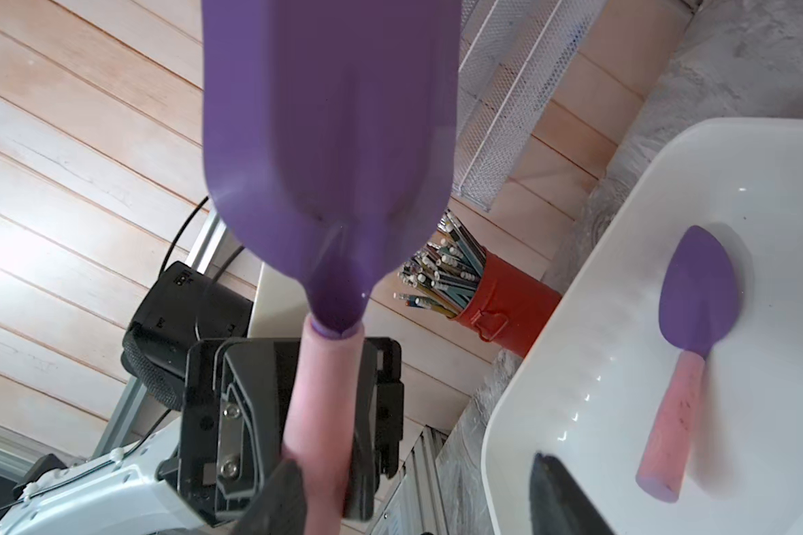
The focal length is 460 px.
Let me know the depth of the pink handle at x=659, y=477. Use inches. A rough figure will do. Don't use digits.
eleven inches
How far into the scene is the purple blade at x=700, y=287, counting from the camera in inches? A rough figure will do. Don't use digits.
fourteen inches
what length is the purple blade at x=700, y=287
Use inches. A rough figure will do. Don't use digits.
three inches
